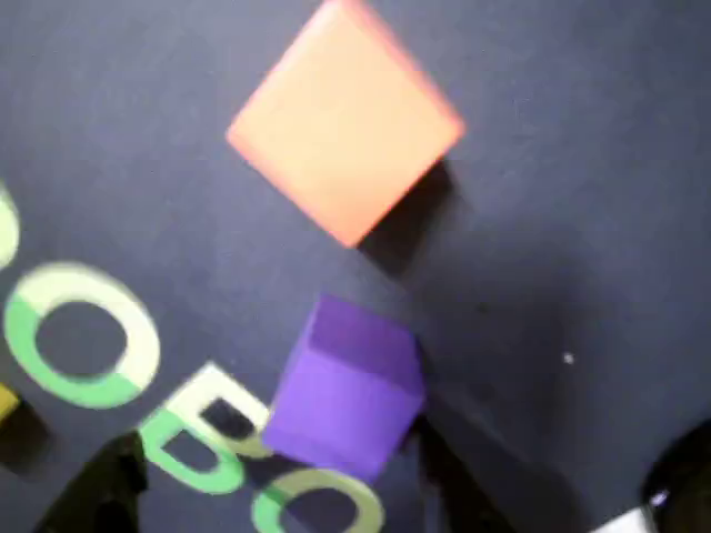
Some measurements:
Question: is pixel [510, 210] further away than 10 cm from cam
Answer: nope

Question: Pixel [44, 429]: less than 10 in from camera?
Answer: yep

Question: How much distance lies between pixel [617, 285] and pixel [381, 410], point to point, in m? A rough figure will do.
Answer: 0.06 m

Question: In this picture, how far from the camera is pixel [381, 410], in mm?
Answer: 70 mm

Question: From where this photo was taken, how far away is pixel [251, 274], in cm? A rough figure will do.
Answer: 9 cm

